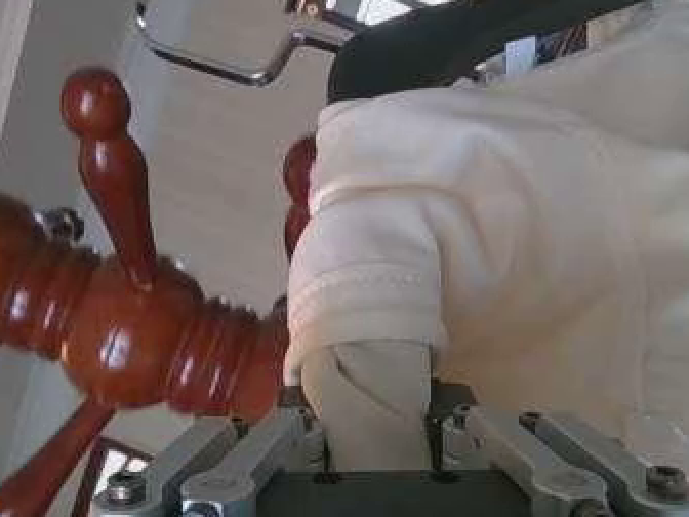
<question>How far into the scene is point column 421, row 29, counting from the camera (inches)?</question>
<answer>The depth is 11.1 inches.</answer>
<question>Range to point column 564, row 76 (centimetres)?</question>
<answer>That's 32.7 centimetres.</answer>
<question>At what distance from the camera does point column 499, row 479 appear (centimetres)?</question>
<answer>Somewhere near 15.0 centimetres.</answer>
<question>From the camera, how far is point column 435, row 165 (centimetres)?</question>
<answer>That's 22.6 centimetres.</answer>
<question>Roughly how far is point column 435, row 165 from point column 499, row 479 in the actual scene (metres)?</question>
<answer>It comes to 0.100 metres.</answer>
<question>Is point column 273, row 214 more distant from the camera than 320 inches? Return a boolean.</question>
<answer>False</answer>
